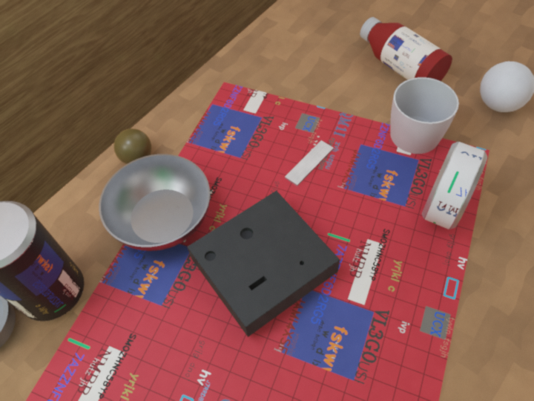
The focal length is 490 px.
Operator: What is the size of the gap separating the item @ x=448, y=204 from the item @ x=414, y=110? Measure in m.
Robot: 0.03 meters
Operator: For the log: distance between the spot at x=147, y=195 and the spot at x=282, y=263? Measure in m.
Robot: 0.18 meters
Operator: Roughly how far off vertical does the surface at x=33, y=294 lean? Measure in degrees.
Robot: 0°
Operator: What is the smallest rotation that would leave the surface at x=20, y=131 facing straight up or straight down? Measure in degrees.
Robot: 90°
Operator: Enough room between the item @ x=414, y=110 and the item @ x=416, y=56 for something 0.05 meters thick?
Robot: no
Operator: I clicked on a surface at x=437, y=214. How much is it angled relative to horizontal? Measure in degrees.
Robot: 88°
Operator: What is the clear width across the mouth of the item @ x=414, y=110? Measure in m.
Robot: 0.07 meters
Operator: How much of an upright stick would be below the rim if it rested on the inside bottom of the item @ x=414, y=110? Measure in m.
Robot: 0.06 meters
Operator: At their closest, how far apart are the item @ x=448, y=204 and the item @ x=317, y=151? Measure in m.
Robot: 0.12 meters
